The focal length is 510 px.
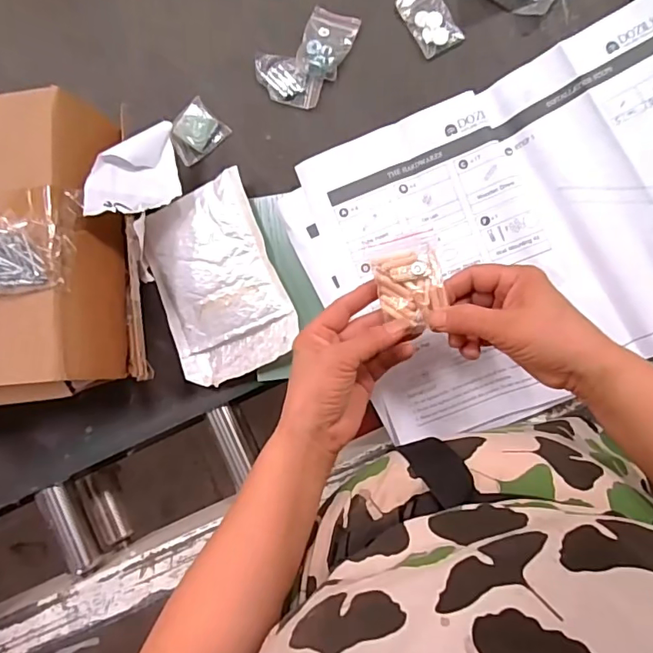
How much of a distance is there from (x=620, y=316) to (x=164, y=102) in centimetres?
47.1

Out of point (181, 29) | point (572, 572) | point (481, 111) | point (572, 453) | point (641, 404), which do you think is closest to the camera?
point (572, 572)

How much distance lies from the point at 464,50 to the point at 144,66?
31.6 cm

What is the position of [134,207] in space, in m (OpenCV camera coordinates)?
(-0.167, -0.104, 0.447)

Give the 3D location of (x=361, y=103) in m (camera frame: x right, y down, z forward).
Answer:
(0.034, -0.212, 0.480)

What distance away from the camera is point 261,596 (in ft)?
1.077

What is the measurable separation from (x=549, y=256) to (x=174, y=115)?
1.229 feet

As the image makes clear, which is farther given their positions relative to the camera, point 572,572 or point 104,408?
point 104,408

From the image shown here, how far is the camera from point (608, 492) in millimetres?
334

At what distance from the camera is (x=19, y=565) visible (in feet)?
5.035

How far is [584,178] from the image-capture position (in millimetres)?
449

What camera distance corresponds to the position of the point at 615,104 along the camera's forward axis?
1.444ft

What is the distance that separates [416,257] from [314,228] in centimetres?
11.9

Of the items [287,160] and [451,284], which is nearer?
[451,284]

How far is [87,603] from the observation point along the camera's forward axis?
521mm

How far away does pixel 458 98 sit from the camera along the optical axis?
1.493 ft

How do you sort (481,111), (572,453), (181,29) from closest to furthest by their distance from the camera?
(572,453) < (481,111) < (181,29)

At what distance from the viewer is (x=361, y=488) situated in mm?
362

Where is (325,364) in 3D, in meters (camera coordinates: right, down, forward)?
(0.000, 0.026, 0.358)

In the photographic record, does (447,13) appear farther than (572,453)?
Yes

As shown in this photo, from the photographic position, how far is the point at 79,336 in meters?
0.424

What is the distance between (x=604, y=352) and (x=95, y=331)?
0.398 m

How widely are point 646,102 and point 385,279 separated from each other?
28.9 centimetres
